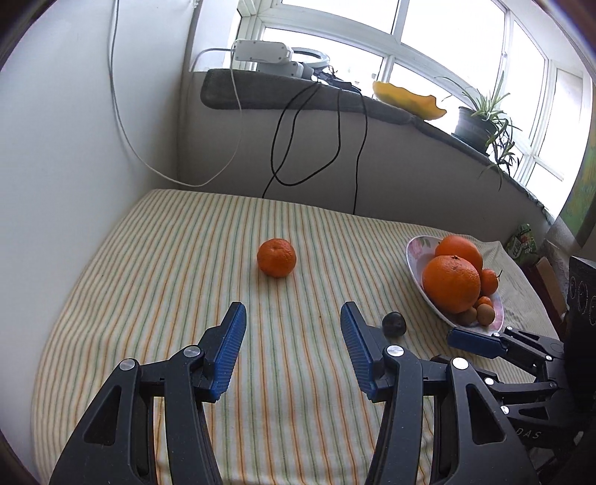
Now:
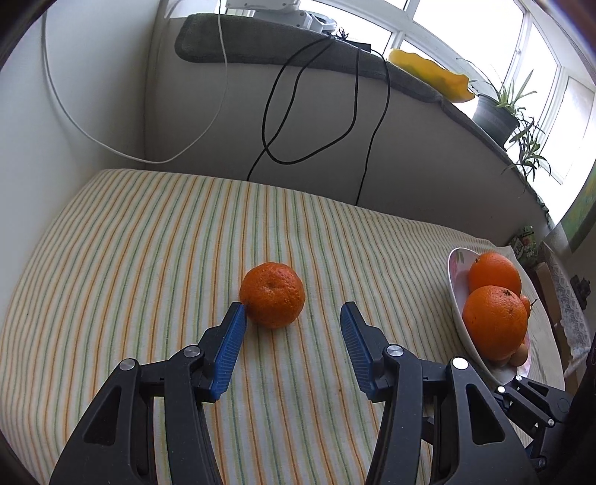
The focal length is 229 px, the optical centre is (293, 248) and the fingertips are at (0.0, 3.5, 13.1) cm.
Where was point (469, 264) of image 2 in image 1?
[434, 248]
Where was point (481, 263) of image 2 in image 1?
[441, 244]
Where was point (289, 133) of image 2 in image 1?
[291, 162]
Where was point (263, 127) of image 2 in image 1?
[271, 158]
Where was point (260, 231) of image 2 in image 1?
[271, 228]
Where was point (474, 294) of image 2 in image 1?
[428, 264]
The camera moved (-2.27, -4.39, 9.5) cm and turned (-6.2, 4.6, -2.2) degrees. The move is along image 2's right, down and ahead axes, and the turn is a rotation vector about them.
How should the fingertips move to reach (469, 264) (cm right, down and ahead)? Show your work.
In image 1: (434, 248)
Lens distortion: too large to triangulate
Depth ≈ 21.5 cm
Right of the camera ≈ 21.1 cm
Down from the camera ≈ 2.0 cm
From the fingertips = (right, down, depth) − fingertips = (21.1, 2.0, 21.5) − (0.0, 3.5, 13.1) = (21.1, -1.5, 8.4) cm
Between the fingers? no
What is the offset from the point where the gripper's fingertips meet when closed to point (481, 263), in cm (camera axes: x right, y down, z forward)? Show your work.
In image 1: (441, 244)
Lens distortion: too large to triangulate
Depth ≈ 18.5 cm
Right of the camera ≈ 20.2 cm
Down from the camera ≈ 1.6 cm
From the fingertips = (right, down, depth) − fingertips = (20.2, 1.6, 18.5) − (0.0, 3.5, 13.1) = (20.2, -1.9, 5.4) cm
Between the fingers? no
